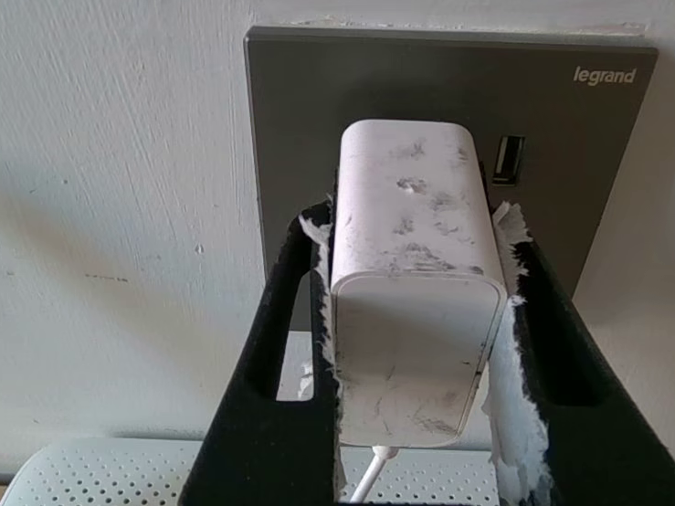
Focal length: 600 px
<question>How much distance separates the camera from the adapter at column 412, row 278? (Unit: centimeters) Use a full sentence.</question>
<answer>The estimated depth of the adapter at column 412, row 278 from the camera is 9.7 cm.</answer>
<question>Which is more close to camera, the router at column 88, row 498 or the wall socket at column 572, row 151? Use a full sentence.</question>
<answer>Of the two, the router at column 88, row 498 and the wall socket at column 572, row 151, the one nearest the camera is the wall socket.</answer>
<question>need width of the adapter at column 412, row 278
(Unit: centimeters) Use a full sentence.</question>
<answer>The width of the adapter at column 412, row 278 is 2.9 cm.</answer>
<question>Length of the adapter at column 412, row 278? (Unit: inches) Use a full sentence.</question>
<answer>The maximum extent of the adapter at column 412, row 278 is roughly 2.7 in.</answer>
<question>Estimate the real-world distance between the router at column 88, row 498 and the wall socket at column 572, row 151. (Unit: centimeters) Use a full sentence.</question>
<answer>Between the router at column 88, row 498 and the wall socket at column 572, row 151, the distance is 20.0 cm.</answer>
